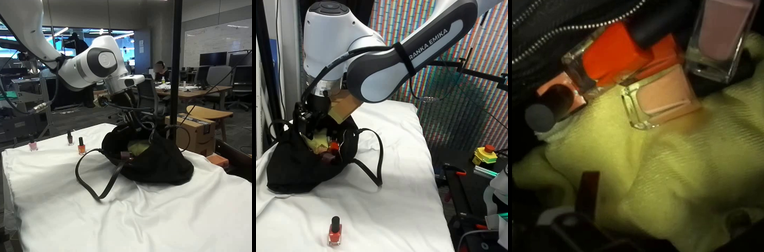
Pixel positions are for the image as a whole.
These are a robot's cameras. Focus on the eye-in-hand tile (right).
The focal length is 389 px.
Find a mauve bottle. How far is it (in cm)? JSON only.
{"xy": [721, 33], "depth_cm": 19.4}
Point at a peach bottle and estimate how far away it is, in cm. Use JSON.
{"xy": [666, 93], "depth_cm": 23.5}
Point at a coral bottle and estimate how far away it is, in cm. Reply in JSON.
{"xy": [571, 85], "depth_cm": 22.9}
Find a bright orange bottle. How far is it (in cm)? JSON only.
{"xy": [614, 53], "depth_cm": 20.9}
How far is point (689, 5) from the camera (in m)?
0.198
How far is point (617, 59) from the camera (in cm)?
21.0
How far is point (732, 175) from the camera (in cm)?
22.5
